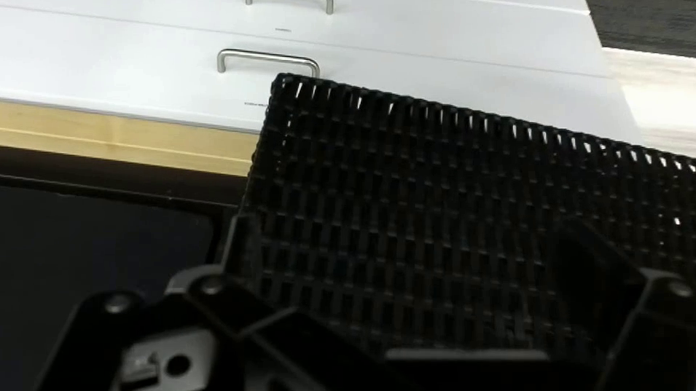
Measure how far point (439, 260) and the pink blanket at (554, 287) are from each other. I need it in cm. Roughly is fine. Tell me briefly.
I can't answer that: there isn't a pink blanket in the photo.
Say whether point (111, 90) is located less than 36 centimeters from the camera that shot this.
no
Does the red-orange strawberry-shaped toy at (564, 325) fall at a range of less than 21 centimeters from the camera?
No red-orange strawberry-shaped toy in view, so I can't say.
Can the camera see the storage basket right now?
yes
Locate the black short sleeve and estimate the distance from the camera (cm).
I don't see a black short sleeve.
